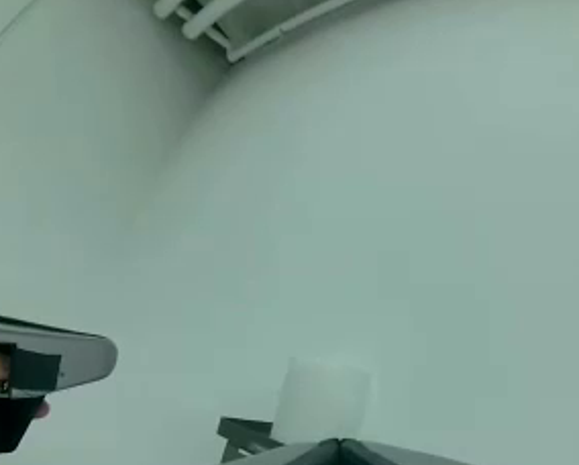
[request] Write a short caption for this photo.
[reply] A gripper's view of a plain wall with white pipes above
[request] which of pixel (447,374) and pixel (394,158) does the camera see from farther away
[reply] Pixel (394,158)
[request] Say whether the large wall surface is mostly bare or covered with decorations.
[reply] mostly bare
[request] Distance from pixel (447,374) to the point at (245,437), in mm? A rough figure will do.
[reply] 226 mm
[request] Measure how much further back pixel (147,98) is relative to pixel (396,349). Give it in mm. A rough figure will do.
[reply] 1079 mm
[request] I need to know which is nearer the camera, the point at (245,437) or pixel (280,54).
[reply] The point at (245,437)
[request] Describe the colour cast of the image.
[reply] pale greenish
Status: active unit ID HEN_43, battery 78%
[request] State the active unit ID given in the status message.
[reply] The active unit ID is HEN_43.
